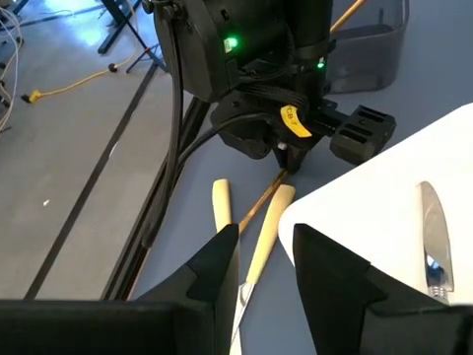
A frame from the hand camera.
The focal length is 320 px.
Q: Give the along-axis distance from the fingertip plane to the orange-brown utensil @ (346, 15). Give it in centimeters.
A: 33.5 cm
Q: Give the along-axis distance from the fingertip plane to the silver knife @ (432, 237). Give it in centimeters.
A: 14.0 cm
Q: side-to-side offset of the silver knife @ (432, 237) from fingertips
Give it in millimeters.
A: right by 156 mm
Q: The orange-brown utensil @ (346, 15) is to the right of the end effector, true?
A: yes
